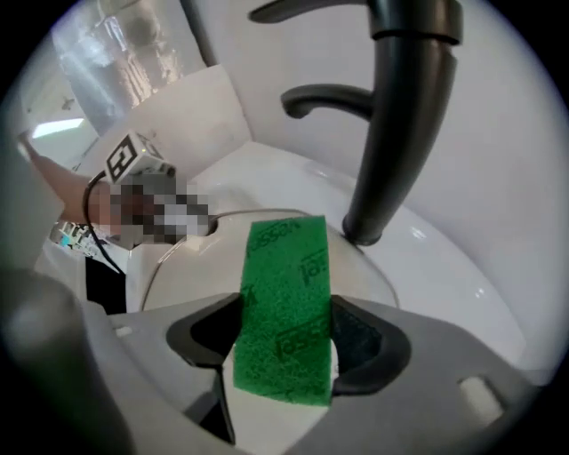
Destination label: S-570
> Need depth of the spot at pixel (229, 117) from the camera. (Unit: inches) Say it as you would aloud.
Eleven inches
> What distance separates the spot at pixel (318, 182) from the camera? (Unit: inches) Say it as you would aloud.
Seven inches
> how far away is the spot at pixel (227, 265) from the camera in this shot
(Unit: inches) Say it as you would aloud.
Six inches
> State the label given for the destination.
S-570
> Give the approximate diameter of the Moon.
About 3,475 km
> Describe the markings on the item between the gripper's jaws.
It has dark printed lettering repeated across its surface.
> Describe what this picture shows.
A gripper holds a green sponge over a white basin beside a black tap, with another hand or device partly blurred out on the left.
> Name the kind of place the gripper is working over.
A white sink or basin
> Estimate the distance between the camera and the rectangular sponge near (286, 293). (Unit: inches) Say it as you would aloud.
Three inches
